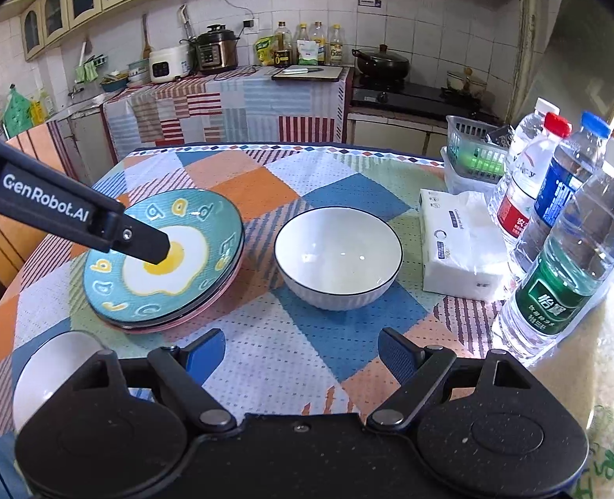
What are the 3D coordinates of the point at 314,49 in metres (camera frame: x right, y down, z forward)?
(0.044, -1.041, 1.264)

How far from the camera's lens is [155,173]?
525mm

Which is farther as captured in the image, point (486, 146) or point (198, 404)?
point (486, 146)

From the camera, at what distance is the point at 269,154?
0.551m

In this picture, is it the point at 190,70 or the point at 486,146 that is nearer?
the point at 486,146

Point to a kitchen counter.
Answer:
[226, 97]

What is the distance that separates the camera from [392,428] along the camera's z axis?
0.052 metres

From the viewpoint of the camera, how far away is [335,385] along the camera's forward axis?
23.3 cm

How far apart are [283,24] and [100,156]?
4.493ft

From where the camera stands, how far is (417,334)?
0.266 m

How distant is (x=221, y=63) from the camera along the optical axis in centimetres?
126.7

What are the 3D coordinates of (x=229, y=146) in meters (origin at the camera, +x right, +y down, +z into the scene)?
(-0.166, -0.223, 0.589)

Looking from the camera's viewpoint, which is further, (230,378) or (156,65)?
(156,65)

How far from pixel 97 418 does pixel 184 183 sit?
0.500 metres

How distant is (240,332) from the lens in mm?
275

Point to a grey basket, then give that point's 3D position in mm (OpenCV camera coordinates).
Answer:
[473,151], at (239, -144, 356)

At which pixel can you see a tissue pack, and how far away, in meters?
(461,242), 0.283 meters

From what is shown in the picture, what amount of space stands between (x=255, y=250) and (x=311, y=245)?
0.276 ft

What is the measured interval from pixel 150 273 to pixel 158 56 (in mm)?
1556

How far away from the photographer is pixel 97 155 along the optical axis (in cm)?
147.9
